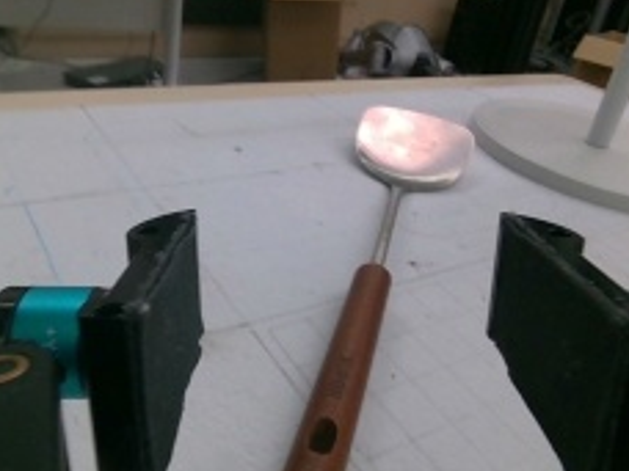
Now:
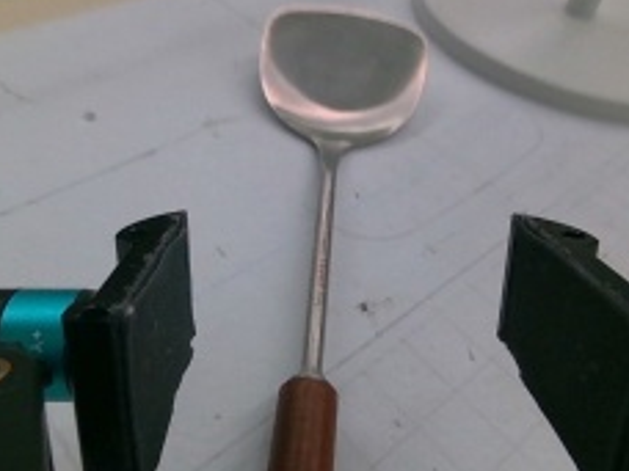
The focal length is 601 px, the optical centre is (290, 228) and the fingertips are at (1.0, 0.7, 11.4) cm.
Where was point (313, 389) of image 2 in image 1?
[374, 276]
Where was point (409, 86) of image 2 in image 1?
[458, 157]
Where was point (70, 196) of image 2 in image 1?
[224, 184]
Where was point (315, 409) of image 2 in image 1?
[370, 300]
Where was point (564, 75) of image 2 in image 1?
[576, 174]
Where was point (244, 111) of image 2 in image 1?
[340, 162]
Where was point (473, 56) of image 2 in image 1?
[509, 156]
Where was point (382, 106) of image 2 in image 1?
[438, 166]
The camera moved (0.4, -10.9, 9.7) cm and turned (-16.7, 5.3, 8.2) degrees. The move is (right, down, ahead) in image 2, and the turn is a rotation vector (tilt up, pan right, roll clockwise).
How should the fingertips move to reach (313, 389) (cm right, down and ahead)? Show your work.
In image 1: (374, 276)
Lens distortion: small
With the camera's turn undone = (374, 276) rotated by (16.7, -5.3, -8.2) degrees = (312, 91)
Shift in y = 91 − 389 = -298 px
Pixels from centre = 91 − 228 = -137 px
Depth = (focal length × move down − pixels from centre × move ahead) / shift = (601 × (-10.9) − (-137) × 9.7) / (-298) = (-6550.9 − (-1328.9)) / (-298) = -5222 / (-298) = 17.5 cm
Right of the camera = (x − centre x) × depth / focal length = (313 − 290) × 17.5 / 601 = 0.7 cm
Down from the camera = (y − centre y) × depth / focal length = (389 − 228) × 17.5 / 601 = 4.7 cm
Offset = (right, down, depth) − fingertips = (0.7, 4.7, 17.5) − (1.0, 0.7, 11.4) = (-0.3, 4.0, 6.1) cm
If I closed now, would that point be between the fingertips? no
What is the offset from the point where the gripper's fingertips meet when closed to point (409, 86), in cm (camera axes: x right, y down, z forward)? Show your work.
In image 1: (458, 157)
Lens distortion: small
With the camera's turn undone = (458, 157) rotated by (16.7, -5.3, -8.2) degrees = (385, -50)
Shift in y = -50 − 86 = -136 px
Pixels from centre = -50 − 228 = -278 px
Depth = (focal length × move down − pixels from centre × move ahead) / shift = (601 × (-10.9) − (-278) × 9.7) / (-136) = (-6550.9 − (-2696.6)) / (-136) = -3854.3 / (-136) = 28.3 cm
Right of the camera = (x − centre x) × depth / focal length = (409 − 290) × 28.3 / 601 = 5.6 cm
Down from the camera = (y − centre y) × depth / focal length = (86 − 228) × 28.3 / 601 = -6.7 cm
Offset = (right, down, depth) − fingertips = (5.6, -6.7, 28.3) − (1.0, 0.7, 11.4) = (4.6, -7.4, 16.9) cm
If I closed now, would that point be between the fingertips? no
